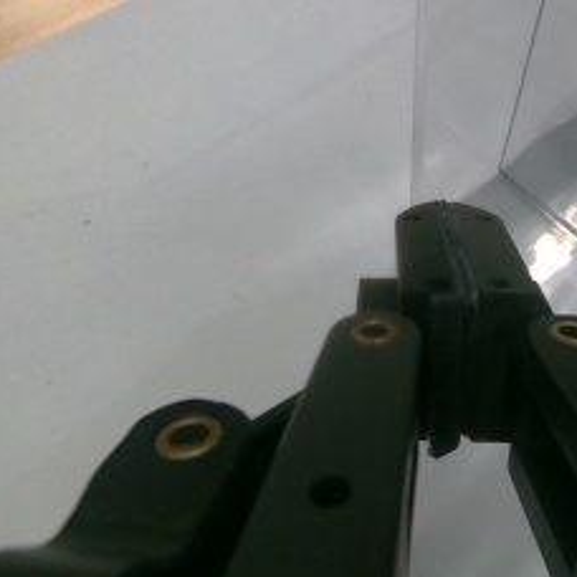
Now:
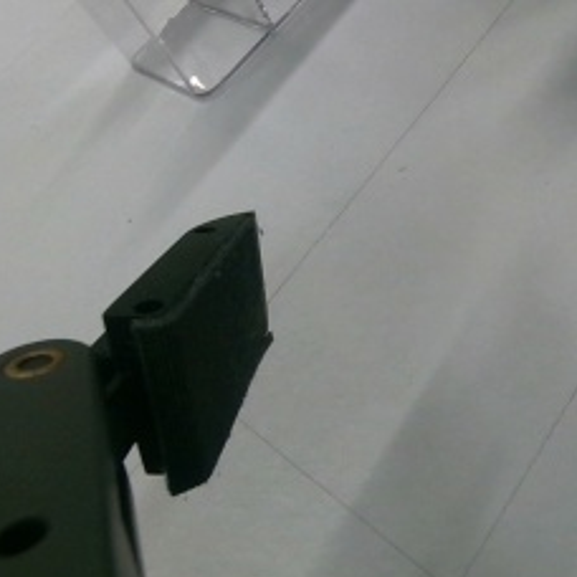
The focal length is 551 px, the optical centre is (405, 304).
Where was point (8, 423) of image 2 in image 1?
on the gripper
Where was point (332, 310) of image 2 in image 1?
out of view
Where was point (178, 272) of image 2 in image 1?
on the gripper
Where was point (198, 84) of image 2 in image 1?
hidden
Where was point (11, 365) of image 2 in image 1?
on the gripper
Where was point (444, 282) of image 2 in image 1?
out of view
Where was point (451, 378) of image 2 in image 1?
out of view
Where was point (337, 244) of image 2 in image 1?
out of view
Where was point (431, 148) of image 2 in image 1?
out of view
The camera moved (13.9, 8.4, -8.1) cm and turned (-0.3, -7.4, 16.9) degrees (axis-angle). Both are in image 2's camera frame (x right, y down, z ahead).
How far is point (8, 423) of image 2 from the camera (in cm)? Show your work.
In image 1: it moves with the camera, so can't triangulate
Depth by eye ≈ 6.3 cm
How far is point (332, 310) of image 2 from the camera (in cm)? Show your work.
In image 1: out of view, so can't triangulate
Depth by eye ≈ 16.7 cm
